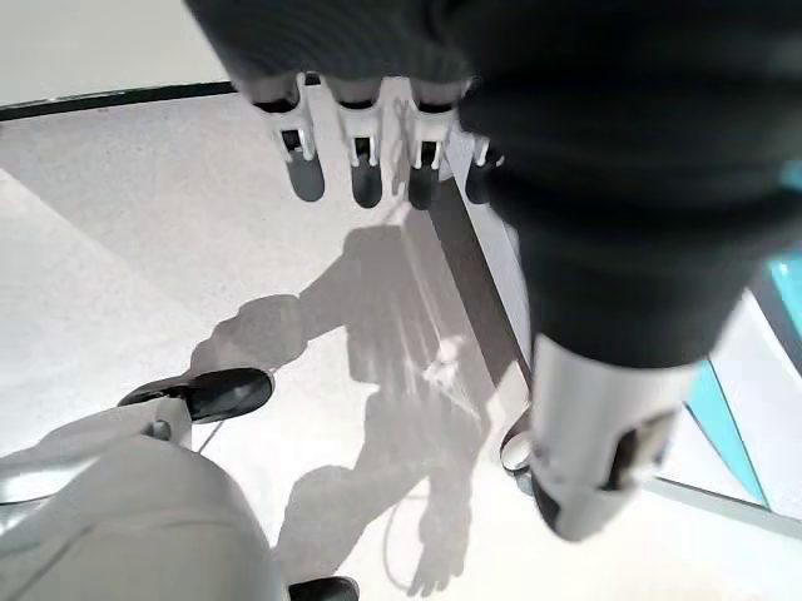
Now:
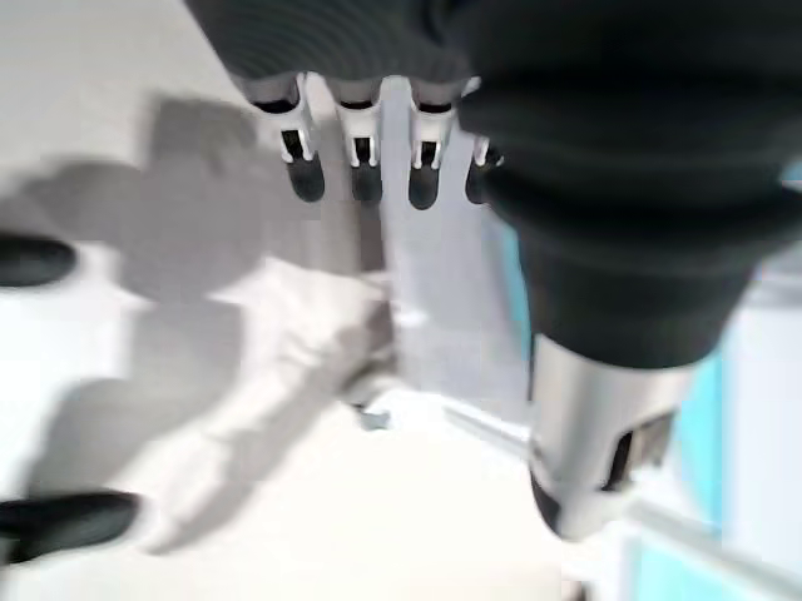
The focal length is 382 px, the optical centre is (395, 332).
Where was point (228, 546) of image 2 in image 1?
out of view
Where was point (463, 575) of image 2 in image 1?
out of view
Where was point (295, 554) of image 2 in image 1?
out of view
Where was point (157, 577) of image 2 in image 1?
out of view
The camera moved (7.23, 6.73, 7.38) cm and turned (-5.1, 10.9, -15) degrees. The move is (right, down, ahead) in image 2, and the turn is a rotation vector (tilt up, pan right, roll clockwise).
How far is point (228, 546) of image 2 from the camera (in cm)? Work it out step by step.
Same point in image 1: out of view, so can't triangulate
Depth ≈ 49.9 cm
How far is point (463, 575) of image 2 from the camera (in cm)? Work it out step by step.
Same point in image 1: out of view, so can't triangulate
Depth ≈ 68.4 cm
